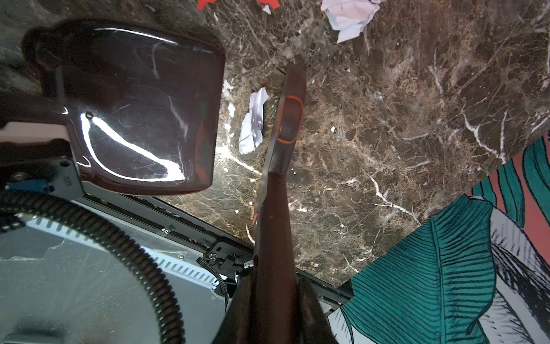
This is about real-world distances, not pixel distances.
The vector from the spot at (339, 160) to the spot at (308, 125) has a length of 7.5cm.
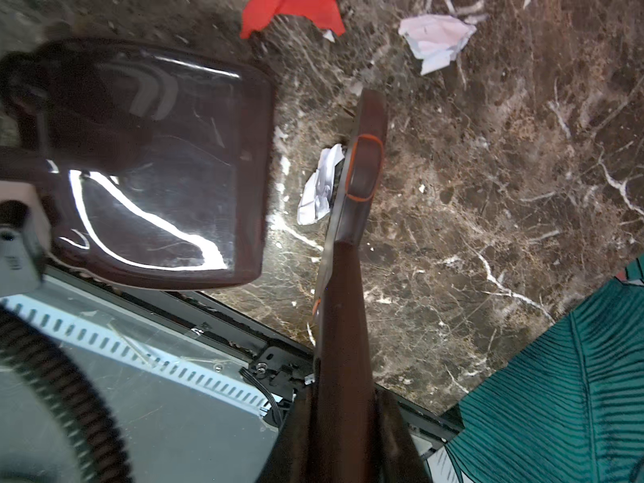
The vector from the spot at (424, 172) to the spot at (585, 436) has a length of 41.9cm.
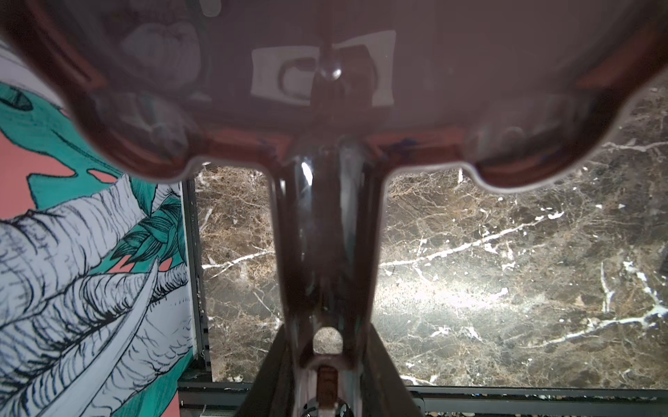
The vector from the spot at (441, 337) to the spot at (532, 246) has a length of 18.8cm.
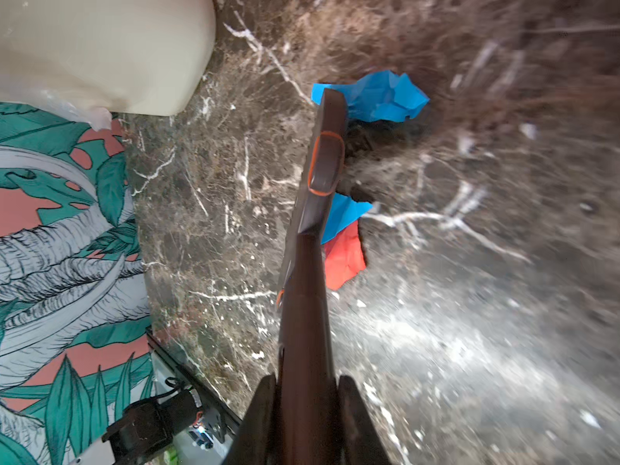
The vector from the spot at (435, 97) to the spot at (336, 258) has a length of 14.0cm.
